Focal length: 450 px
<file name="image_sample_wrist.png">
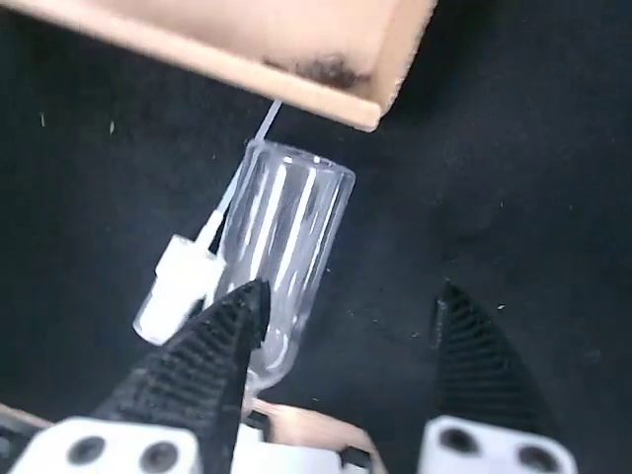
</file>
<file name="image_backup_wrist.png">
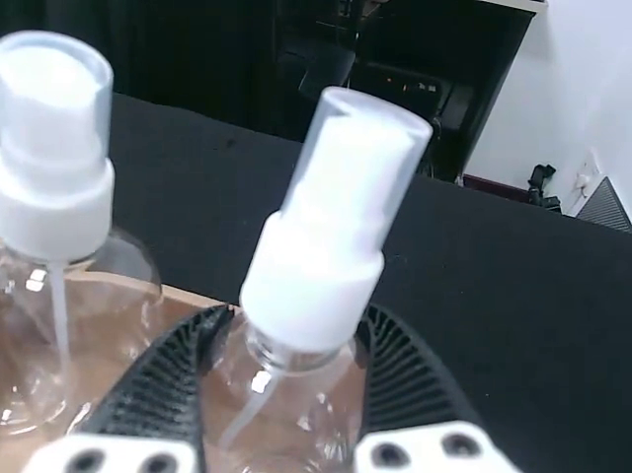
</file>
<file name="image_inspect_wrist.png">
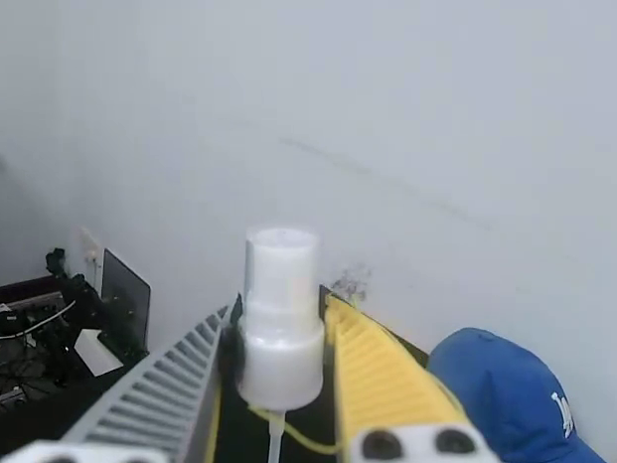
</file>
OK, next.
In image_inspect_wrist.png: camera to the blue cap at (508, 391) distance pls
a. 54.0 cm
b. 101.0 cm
a
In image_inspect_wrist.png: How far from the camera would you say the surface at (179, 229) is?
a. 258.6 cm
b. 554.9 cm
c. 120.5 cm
c
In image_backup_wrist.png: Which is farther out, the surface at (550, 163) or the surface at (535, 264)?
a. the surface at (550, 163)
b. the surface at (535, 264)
a
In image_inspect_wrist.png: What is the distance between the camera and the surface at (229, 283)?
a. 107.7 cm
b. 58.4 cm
a
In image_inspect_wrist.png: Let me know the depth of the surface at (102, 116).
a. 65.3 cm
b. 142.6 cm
b
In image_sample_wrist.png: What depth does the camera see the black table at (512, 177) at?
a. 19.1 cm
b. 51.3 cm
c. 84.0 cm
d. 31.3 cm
a
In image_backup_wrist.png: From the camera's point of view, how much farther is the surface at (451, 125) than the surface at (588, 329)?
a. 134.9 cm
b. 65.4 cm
a
